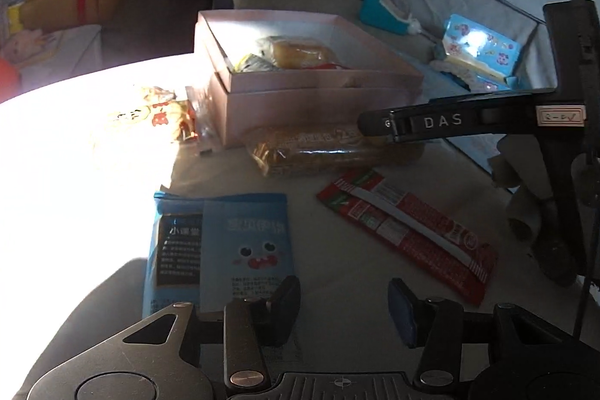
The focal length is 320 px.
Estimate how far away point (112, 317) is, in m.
0.13
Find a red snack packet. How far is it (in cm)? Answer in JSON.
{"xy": [446, 249], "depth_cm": 22.2}
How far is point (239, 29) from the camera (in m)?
0.34
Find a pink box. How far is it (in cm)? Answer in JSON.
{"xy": [229, 34], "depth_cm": 33.7}
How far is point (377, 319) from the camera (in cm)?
17.7
